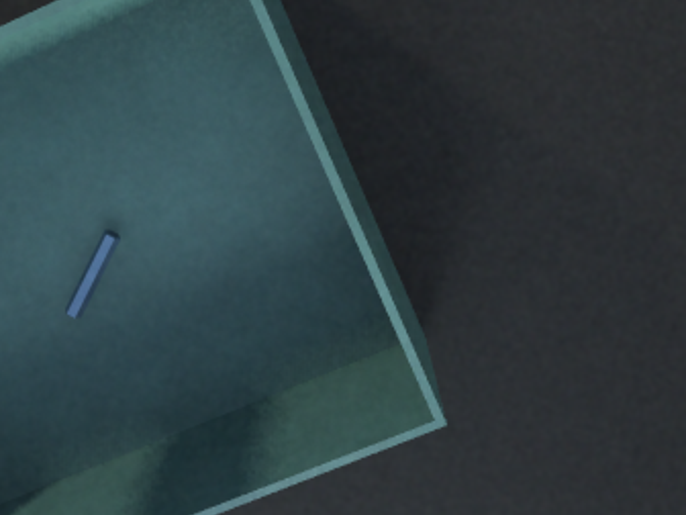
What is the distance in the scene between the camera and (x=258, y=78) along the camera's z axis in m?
0.363

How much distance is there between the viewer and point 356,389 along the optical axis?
36.8 centimetres

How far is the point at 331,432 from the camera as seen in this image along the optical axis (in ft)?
1.112

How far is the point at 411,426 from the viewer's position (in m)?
0.316

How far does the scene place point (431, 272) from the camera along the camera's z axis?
0.389 m
